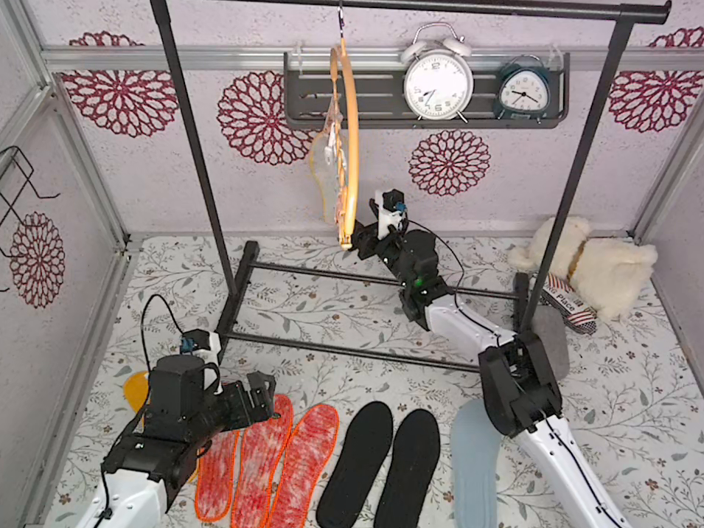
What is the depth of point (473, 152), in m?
1.129
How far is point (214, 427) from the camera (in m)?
0.712
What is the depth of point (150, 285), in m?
1.155
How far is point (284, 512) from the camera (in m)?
0.852
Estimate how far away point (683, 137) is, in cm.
107.5
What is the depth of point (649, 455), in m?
0.913
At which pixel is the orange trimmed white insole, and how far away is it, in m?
(307, 450), 0.914 m
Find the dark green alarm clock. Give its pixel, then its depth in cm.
(525, 88), 91.7 cm
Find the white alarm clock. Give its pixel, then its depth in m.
(438, 85), 0.888 m
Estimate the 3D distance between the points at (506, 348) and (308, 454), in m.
0.371
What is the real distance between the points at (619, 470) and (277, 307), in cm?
67.8
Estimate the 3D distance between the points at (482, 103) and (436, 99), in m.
0.098
